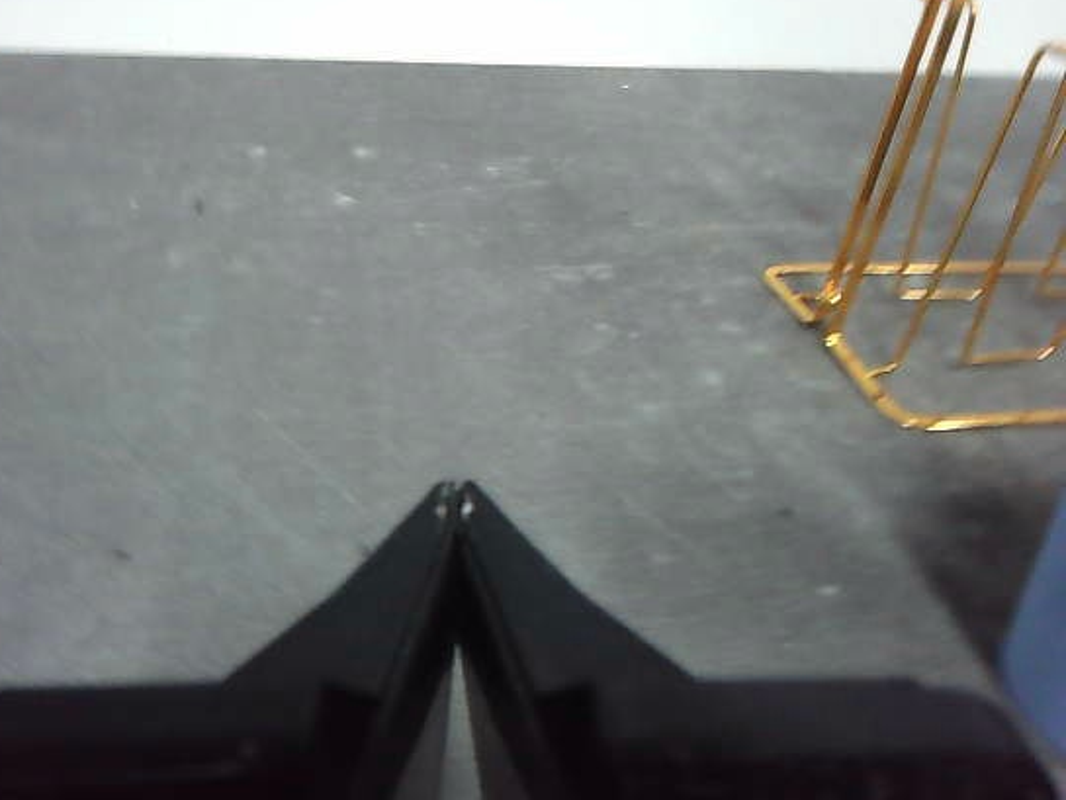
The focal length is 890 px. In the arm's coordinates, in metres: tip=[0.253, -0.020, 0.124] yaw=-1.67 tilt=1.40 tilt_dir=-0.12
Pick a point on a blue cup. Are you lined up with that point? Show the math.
Blue cup: pixel (1033, 658)
Going straight down, the gripper lands: below the image
Error right in the image ≈ 0.175 m
Error up in the image ≈ 0.070 m
Image right, in the arm's axes = (cos(yaw), sin(yaw)) = (cos(-1.67), sin(-1.67)) = (-0.099, -0.995)
Image up, in the arm's axes = (-sin(yaw), cos(yaw)) = (0.995, -0.099)
Move = error right × image right + error up × image up = 0.175 × (-0.099, -0.995) + 0.070 × (0.995, -0.099) = (0.052, -0.181) m
Target = tip + move = (0.253, -0.020) + (0.052, -0.181) = (0.305, -0.201) m
Distance to move = √(0.052² + (-0.181)²) = 0.188 m
Lined up (within 0.02 m)? 0.188 ≥ 0.02, so no
